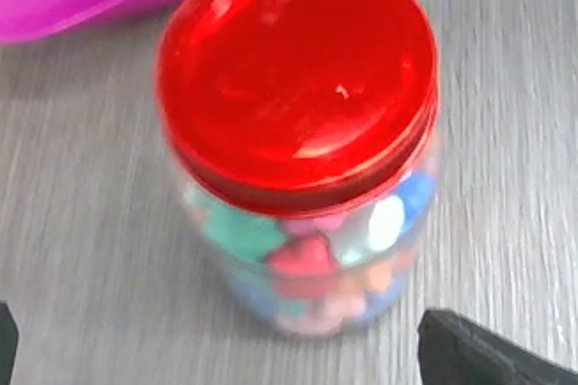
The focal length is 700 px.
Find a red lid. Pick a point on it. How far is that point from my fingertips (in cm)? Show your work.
Where the fingertips would meet: at (214, 321), depth ≈ 14.9 cm
Red lid: at (296, 64), depth ≈ 15.3 cm
Forward = object depth − fingertip depth = 15.3 − 14.9 = 0.4 cm
Right of the fingertips ≈ 1.8 cm
Down from the fingertips ≈ -5.6 cm
Distance = √(forward² + right² + down²) = √(0.4² + 1.8² + (-5.6)²) = 5.9 cm
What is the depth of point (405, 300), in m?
0.260
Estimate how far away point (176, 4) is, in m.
0.321
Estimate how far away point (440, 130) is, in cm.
28.2
